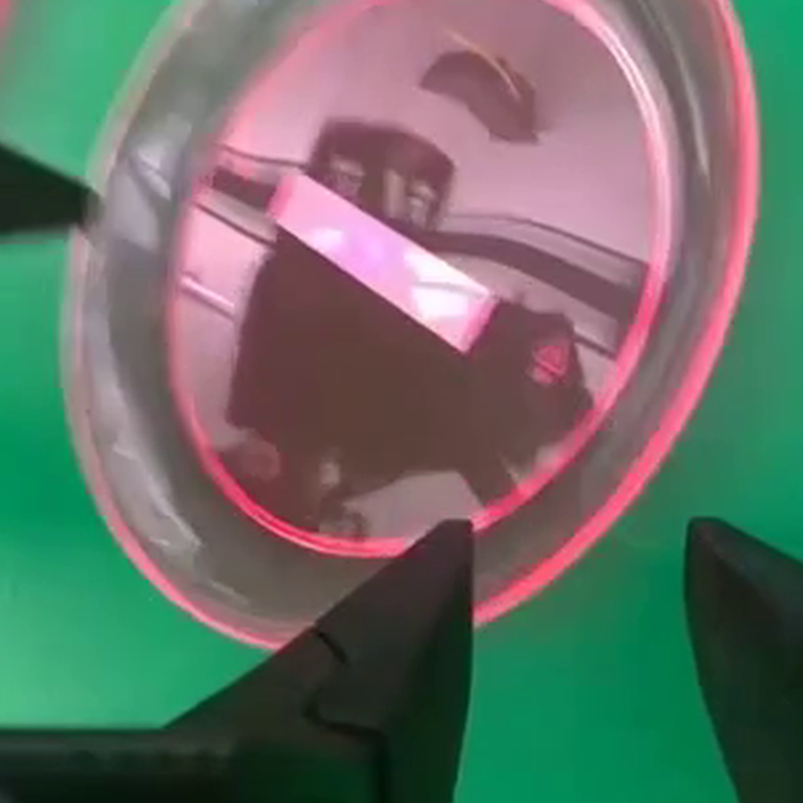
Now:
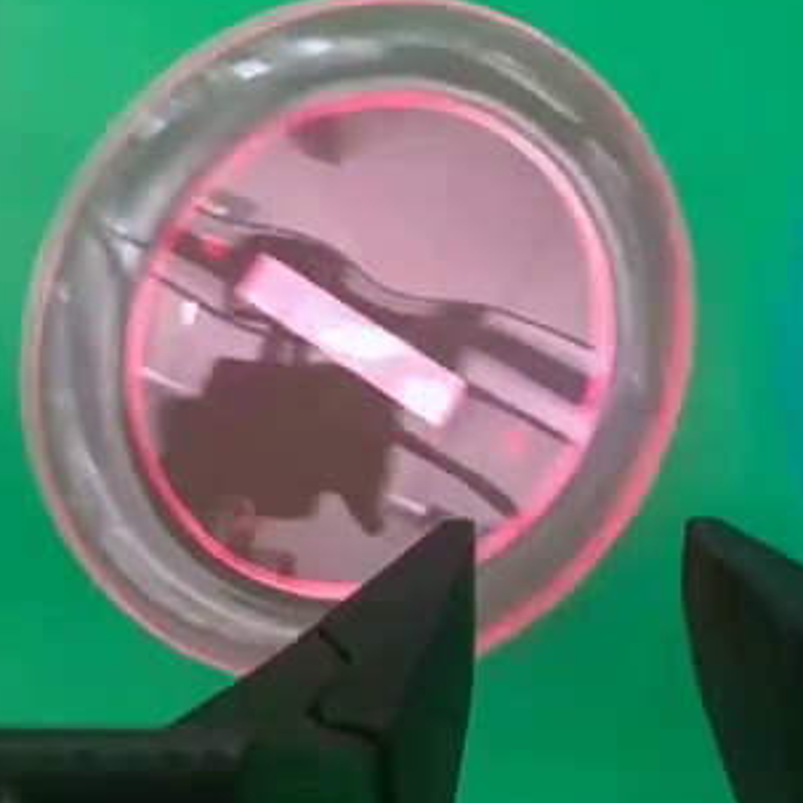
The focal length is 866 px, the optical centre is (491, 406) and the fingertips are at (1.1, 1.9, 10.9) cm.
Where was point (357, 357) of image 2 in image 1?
[392, 284]
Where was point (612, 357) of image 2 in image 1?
[670, 263]
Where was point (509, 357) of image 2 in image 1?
[546, 274]
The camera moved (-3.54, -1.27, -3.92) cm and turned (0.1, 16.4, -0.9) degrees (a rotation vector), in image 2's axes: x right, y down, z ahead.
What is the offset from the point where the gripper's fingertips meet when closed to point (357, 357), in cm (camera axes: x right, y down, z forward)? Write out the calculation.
In image 1: (392, 284)
Lens distortion: small
Corrected for the turn = (392, 284) rotated by (-0.1, -16.4, 0.9) degrees = (127, 272)
Disparity in x = 127 − 357 = -230 px
Pixels from centre = 127 − 491 = -364 px
Depth = (focal length × move right − pixels from centre × move ahead) / disparity = (866 × (-3.54) − (-364) × (-3.92)) / (-230) = (-3065.64 − 1426.88) / (-230) = -4492.52 / (-230) = 19.5 cm
Right of the camera = (x − centre x) × depth / focal length = (357 − 491) × 19.5 / 866 = -3.0 cm
Down from the camera = (y − centre y) × depth / focal length = (357 − 406) × 19.5 / 866 = -1.1 cm
From the fingertips = (right, down, depth) − fingertips = (-3.0, -1.1, 19.5) − (1.1, 1.9, 10.9) = (-4.1, -3.0, 8.6) cm
Between the fingers? no
